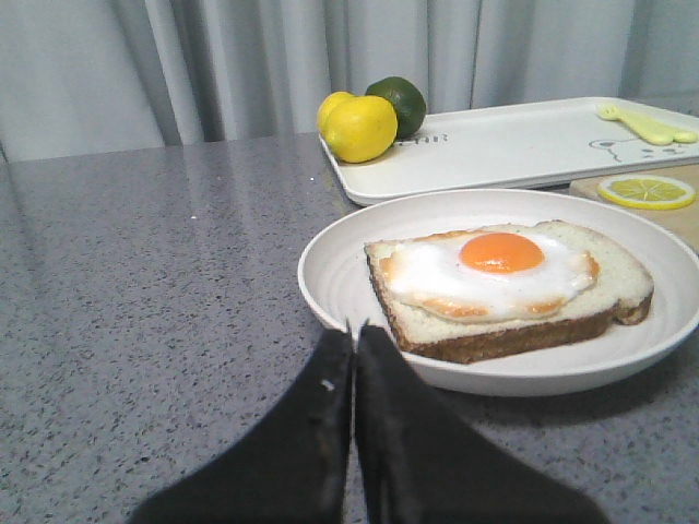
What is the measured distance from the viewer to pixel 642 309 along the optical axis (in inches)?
9.71

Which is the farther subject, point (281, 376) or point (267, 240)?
point (267, 240)

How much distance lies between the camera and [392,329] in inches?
9.96

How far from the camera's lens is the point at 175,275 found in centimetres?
34.7

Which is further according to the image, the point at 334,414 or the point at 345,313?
the point at 345,313

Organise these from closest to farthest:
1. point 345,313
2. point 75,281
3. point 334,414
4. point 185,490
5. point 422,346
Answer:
point 185,490 < point 334,414 < point 422,346 < point 345,313 < point 75,281

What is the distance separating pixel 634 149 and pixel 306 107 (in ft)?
1.26

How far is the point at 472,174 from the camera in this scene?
1.592ft

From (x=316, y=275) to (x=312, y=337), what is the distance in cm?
3.6

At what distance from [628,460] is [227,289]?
222 mm

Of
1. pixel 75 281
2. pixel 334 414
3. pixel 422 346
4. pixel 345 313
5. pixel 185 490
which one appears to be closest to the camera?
pixel 185 490

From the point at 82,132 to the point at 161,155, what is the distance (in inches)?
4.26

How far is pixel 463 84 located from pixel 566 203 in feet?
1.38

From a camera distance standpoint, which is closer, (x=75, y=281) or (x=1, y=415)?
(x=1, y=415)

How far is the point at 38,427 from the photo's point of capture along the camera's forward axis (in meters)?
0.23

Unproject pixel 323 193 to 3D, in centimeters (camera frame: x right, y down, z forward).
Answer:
(-2.3, -3.9, 47.2)

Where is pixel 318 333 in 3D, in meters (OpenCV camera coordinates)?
(-0.016, 0.049, 0.273)

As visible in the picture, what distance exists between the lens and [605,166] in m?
0.44

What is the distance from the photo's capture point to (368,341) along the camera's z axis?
110 millimetres

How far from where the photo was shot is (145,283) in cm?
34.0

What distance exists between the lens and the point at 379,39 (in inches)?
26.89

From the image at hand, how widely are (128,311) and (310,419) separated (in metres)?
0.26

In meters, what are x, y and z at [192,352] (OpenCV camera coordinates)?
(-0.078, 0.057, 0.267)
